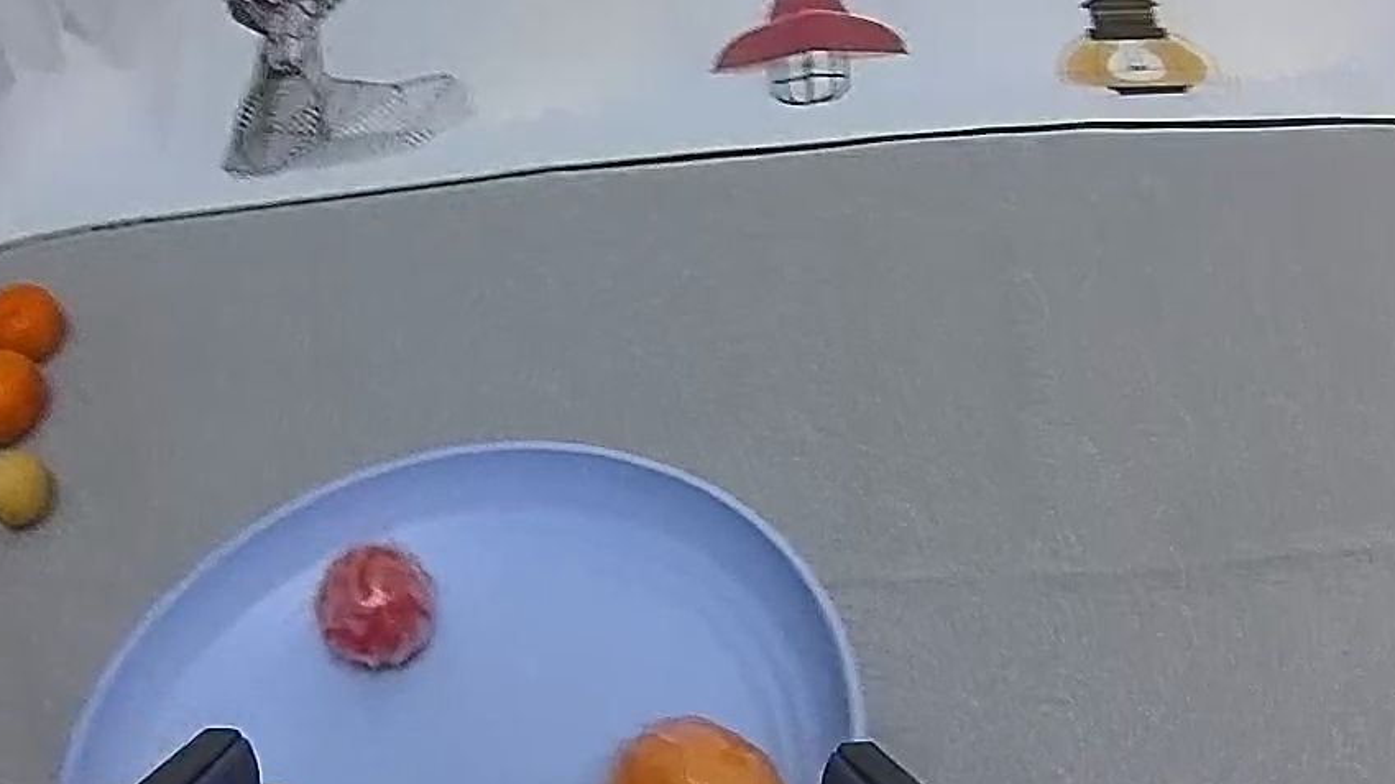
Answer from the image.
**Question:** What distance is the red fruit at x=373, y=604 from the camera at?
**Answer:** 12.4 inches.

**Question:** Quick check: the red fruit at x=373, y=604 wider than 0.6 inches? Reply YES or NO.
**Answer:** YES.

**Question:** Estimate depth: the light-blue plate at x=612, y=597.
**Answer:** 12.6 inches.

